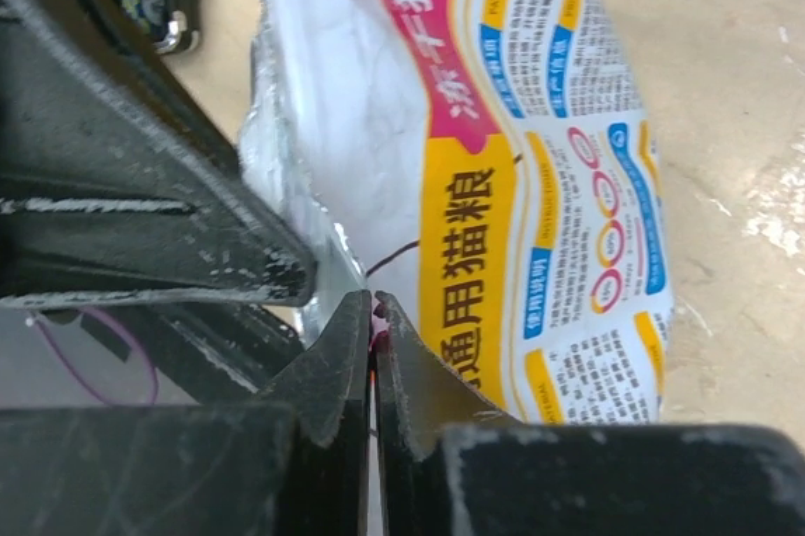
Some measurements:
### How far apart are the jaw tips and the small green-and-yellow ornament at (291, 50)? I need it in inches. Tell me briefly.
The camera can't see the small green-and-yellow ornament from here.

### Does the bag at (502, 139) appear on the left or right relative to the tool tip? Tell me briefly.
Right!

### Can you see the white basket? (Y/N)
N.

